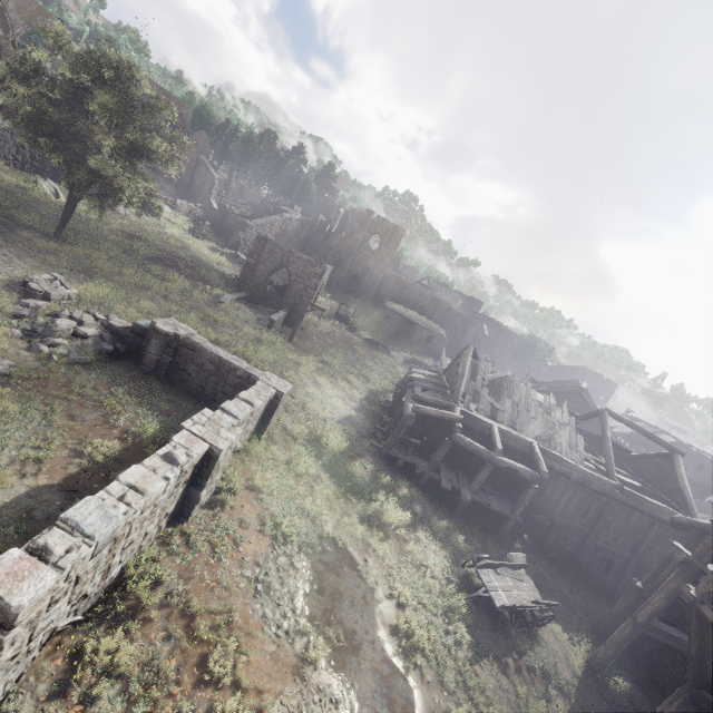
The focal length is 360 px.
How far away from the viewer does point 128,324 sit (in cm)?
1503

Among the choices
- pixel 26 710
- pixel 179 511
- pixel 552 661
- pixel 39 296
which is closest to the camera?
pixel 26 710

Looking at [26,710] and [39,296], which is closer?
[26,710]

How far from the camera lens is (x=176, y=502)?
8977mm

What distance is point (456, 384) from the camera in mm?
21078

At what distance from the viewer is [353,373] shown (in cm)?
2811

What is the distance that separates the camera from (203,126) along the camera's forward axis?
233 ft

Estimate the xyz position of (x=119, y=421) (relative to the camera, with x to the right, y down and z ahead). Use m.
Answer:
(-7.43, 2.05, 11.20)

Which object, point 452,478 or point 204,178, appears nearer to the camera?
point 452,478

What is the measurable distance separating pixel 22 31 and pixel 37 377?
50293 millimetres

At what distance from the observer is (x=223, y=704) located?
676 cm

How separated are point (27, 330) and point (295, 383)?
10981 mm

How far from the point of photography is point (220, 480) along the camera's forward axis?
10.9 metres

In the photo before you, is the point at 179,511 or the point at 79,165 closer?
the point at 179,511

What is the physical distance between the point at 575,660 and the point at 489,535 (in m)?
4.95

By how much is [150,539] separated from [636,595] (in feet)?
60.8

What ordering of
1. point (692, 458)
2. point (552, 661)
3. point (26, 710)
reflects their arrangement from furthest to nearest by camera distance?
point (692, 458) → point (552, 661) → point (26, 710)

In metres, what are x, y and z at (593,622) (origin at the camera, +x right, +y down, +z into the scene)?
(10.84, 12.17, 16.33)

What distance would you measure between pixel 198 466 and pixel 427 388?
51.1 feet

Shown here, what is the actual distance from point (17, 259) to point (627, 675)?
31058 mm

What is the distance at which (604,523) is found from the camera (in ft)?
61.8

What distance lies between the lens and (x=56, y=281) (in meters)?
15.0

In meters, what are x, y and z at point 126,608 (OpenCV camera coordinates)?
(-4.73, 5.18, 7.32)
